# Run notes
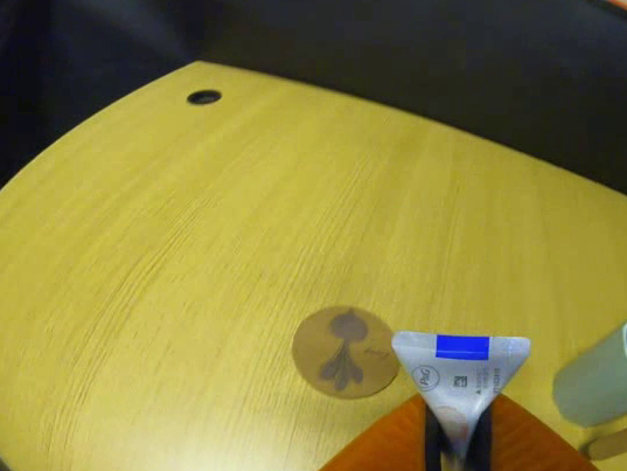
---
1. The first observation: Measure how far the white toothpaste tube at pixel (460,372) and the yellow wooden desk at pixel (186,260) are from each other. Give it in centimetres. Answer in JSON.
{"result_cm": 28.7}
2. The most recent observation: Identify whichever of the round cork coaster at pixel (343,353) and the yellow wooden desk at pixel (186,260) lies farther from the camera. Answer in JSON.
{"result": "yellow wooden desk"}
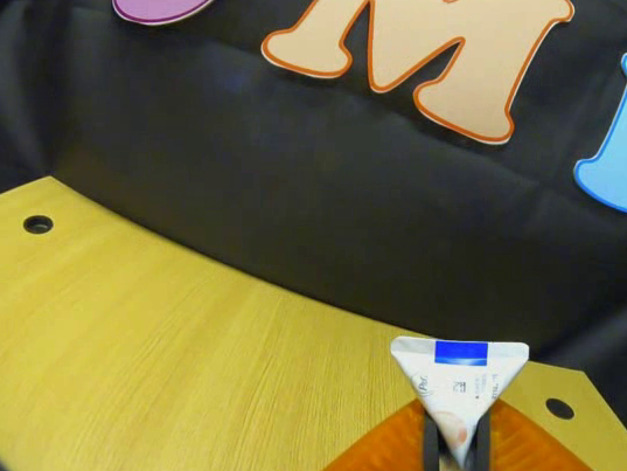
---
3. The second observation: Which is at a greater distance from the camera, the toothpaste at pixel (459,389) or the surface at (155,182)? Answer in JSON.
{"result": "surface at (155,182)"}
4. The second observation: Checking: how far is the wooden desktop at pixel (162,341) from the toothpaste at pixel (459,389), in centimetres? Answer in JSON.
{"result_cm": 35.6}
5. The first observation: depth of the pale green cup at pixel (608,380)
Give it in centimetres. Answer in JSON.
{"result_cm": 18.1}
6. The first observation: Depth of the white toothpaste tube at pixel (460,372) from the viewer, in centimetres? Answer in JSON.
{"result_cm": 11.2}
